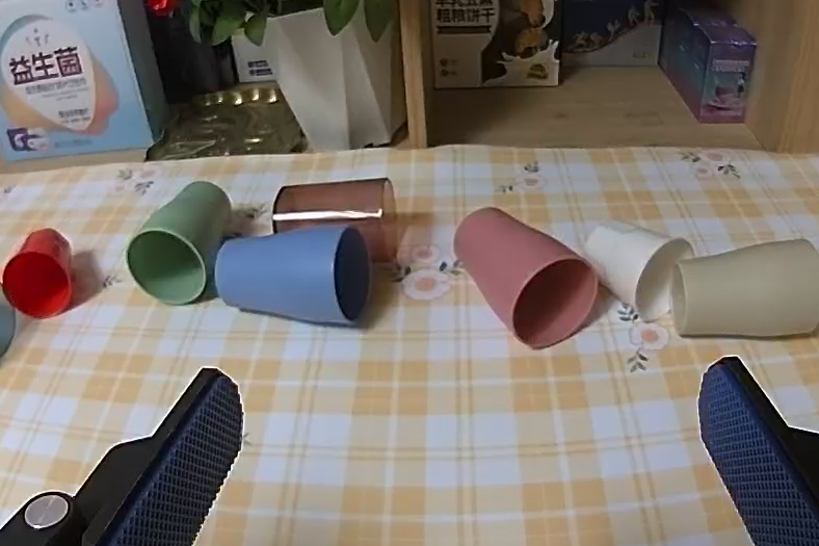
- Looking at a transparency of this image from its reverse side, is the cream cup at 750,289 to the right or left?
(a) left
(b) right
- a
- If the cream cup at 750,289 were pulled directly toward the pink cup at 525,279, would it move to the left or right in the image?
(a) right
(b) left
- b
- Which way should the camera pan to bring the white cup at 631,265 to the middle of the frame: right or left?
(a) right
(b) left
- a
